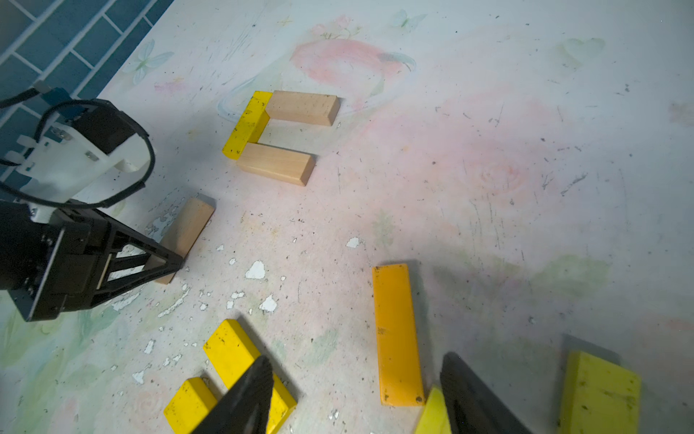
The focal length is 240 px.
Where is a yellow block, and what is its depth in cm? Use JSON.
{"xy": [396, 332], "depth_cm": 18.0}
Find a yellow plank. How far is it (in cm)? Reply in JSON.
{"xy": [254, 119], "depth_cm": 30.3}
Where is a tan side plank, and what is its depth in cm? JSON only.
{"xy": [314, 109], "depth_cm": 28.4}
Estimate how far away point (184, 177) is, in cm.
32.0
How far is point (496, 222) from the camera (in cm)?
20.5
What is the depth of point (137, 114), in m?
0.40
